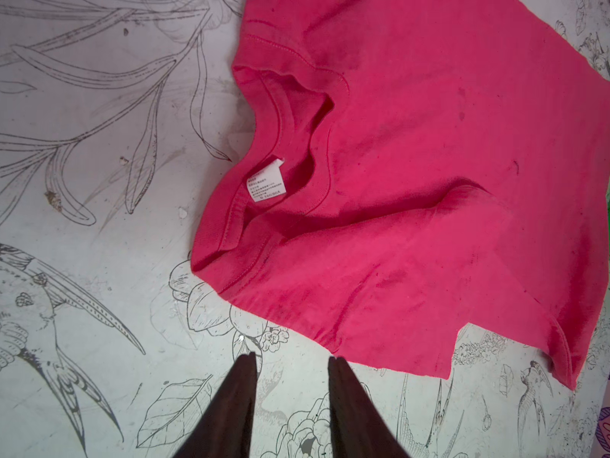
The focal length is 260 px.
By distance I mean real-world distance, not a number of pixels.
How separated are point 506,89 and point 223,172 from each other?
0.326 meters

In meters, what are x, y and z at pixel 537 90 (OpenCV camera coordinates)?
(0.283, -0.159, 0.324)

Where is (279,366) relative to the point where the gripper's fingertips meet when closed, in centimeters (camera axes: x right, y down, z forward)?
(-1.7, 5.6, 11.4)

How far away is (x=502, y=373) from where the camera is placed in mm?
359

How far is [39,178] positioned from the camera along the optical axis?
5.27 inches

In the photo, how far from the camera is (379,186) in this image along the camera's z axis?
0.743ft

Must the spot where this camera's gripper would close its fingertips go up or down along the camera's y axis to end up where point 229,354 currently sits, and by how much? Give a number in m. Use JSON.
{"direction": "down", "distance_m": 0.039}

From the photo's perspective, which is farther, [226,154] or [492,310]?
[492,310]

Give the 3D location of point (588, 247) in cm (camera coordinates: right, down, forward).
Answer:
(44.0, 2.7, 42.1)

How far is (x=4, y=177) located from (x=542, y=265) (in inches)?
21.72

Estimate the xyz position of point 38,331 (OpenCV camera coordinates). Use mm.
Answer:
(-152, 55, 140)

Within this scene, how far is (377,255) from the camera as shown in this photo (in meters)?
0.223

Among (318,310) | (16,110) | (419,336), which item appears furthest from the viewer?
(419,336)

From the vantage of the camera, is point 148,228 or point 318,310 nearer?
point 148,228

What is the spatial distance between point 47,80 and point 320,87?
163 mm

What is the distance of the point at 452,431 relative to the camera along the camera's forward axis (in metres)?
0.322

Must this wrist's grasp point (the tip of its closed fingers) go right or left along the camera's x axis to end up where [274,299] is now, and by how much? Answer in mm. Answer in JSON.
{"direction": "left", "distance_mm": 20}

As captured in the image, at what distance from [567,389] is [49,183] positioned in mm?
716

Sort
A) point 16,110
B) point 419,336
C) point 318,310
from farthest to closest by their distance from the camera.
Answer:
1. point 419,336
2. point 318,310
3. point 16,110

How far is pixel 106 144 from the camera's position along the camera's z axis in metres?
0.146

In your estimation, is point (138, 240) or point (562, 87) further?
point (562, 87)

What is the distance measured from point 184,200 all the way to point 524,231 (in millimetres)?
404

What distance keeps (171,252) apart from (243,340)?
0.266 ft

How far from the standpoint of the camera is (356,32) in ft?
0.651

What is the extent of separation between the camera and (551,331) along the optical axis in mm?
395

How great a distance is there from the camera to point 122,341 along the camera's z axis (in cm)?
15.9

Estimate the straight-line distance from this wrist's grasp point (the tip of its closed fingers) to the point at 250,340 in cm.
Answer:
11.2
